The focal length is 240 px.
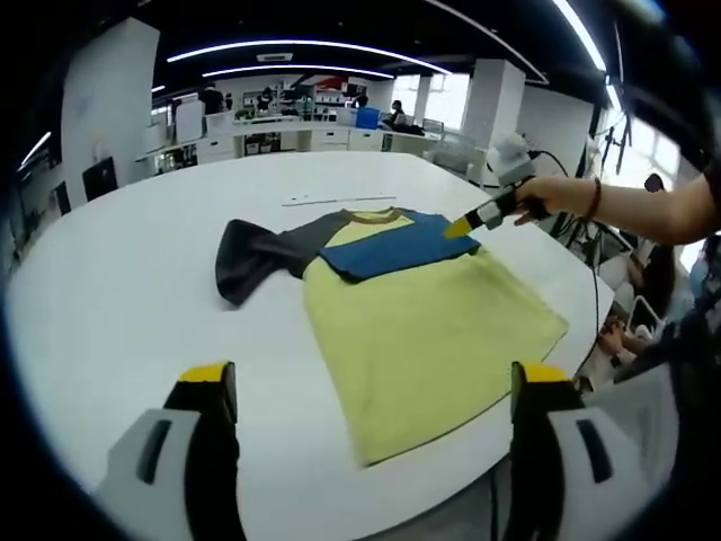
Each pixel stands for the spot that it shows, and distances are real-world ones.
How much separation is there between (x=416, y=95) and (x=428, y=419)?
21.692ft

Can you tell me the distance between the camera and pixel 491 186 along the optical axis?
397.0cm

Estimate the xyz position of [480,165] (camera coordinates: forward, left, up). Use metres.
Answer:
(3.560, -1.894, 1.747)

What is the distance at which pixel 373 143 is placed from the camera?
2348mm

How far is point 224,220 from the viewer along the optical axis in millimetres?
437

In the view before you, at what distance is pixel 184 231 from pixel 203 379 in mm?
477

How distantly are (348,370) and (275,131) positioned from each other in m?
2.35

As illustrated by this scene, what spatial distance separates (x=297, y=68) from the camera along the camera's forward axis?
13.823 ft

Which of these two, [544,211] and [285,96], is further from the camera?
[285,96]

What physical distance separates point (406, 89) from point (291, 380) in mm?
6902

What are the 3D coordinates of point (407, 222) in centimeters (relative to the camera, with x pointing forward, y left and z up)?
(48.9, -7.5, 9.0)

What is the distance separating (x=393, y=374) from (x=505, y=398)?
0.446 ft

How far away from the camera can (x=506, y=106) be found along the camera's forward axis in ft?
9.85

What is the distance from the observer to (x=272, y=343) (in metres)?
0.24

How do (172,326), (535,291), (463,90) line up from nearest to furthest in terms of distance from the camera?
1. (172,326)
2. (535,291)
3. (463,90)

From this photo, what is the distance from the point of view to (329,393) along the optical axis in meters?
0.21

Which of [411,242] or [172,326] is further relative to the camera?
[411,242]

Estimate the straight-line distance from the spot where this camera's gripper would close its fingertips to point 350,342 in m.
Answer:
0.14

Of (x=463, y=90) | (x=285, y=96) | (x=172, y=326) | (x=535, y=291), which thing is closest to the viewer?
(x=172, y=326)

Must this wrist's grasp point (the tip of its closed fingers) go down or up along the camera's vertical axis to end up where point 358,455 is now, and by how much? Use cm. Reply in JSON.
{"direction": "down", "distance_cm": 11.6}

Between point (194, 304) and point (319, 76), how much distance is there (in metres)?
6.58

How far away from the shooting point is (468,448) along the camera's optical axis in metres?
0.17

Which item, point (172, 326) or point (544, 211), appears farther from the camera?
point (544, 211)

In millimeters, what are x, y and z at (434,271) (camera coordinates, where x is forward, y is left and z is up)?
(369, -100, -8)

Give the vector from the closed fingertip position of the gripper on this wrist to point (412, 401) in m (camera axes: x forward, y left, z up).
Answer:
(0.080, -0.043, -0.083)

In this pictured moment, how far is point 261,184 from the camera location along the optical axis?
0.62 m

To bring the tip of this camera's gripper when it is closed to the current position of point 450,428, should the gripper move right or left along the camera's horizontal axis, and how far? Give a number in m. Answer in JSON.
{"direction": "right", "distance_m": 0.079}
